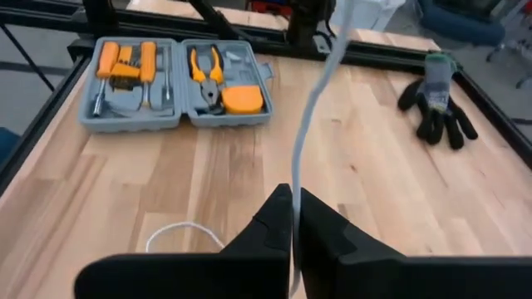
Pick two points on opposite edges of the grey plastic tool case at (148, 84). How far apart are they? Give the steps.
True size ~ 24.5 cm
Endpoints: (86, 84), (264, 84)
Apparent size = 264 - 86 = 178 px
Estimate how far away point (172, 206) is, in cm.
29.1
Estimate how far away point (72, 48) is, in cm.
43.0
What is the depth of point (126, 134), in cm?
34.2
